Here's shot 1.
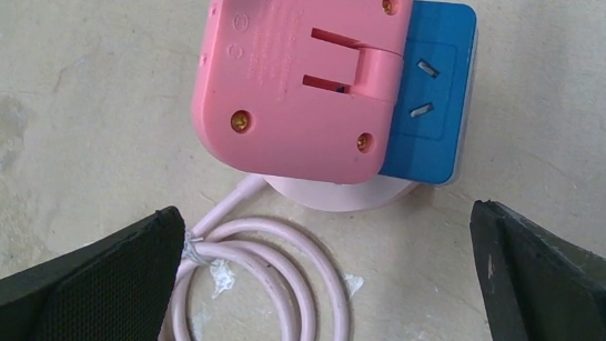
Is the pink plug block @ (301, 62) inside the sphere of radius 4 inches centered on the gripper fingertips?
Yes.
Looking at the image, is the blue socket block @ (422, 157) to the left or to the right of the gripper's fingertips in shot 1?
Right.
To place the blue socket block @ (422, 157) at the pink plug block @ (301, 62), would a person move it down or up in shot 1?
Up.
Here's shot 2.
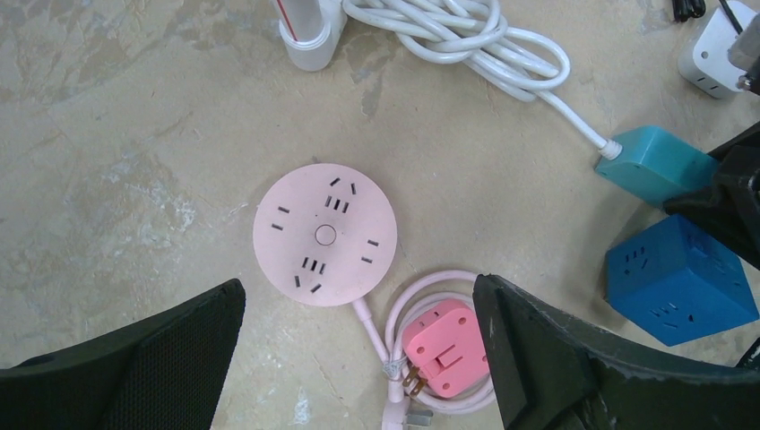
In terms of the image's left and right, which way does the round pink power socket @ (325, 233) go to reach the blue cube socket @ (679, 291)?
Right.
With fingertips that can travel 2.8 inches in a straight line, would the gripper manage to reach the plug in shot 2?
No.
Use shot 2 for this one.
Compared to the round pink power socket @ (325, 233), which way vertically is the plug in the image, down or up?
Down.
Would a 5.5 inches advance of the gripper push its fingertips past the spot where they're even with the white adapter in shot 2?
No.
